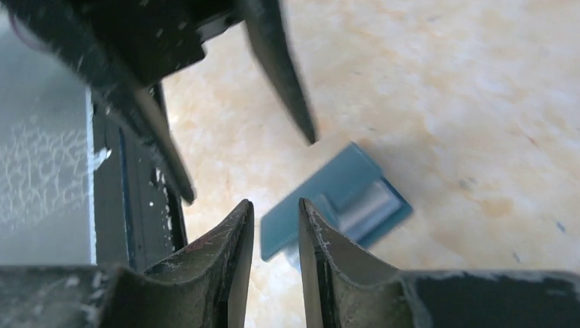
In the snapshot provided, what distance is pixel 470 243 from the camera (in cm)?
23.7

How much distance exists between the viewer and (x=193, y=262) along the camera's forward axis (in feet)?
0.258

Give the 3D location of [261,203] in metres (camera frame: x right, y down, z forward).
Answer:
(-0.028, 0.038, 0.318)

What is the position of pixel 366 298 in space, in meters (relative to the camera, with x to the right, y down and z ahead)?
(0.010, 0.018, 0.043)

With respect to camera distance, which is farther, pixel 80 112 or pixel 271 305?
pixel 80 112

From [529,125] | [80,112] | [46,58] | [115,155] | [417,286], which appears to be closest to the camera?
[417,286]

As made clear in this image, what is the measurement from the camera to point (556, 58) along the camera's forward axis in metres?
0.245

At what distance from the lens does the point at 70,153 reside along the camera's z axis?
46.6 cm

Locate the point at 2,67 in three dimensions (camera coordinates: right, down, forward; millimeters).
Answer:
(-593, -200, 649)

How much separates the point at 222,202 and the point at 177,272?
0.275m

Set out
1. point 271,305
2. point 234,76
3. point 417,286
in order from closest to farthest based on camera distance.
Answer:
point 417,286
point 271,305
point 234,76

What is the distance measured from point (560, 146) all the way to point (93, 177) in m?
0.499

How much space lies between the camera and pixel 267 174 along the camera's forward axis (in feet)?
1.065

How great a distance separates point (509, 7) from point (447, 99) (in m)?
0.092

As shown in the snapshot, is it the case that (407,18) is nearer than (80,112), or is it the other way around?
(407,18)

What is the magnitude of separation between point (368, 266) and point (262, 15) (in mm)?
100

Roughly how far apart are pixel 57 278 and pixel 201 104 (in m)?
0.376

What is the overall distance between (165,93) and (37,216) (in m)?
0.266

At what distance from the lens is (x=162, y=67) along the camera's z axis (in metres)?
0.170

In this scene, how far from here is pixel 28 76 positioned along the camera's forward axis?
0.589 m

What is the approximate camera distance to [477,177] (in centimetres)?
24.6

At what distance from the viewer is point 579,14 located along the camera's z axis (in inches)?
9.70

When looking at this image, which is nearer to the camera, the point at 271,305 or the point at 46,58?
the point at 271,305
